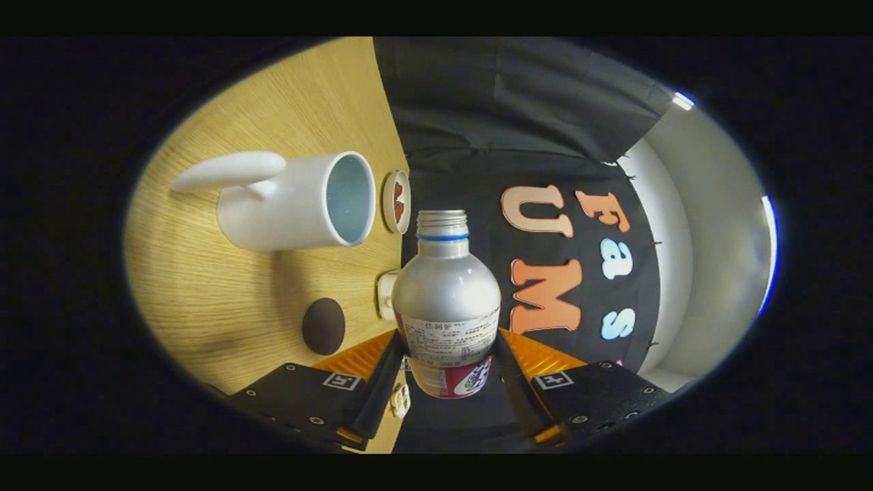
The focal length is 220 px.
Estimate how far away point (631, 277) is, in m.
0.730
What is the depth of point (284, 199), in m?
0.108
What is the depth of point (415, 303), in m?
0.108
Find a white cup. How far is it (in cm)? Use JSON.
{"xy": [300, 202], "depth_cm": 11.2}
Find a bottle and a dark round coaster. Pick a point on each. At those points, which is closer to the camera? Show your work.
Bottle: pixel (446, 300), depth ~ 10.4 cm
Dark round coaster: pixel (323, 325), depth ~ 25.7 cm
Compare the depths: 10.4 < 25.7
Closer to the camera: bottle
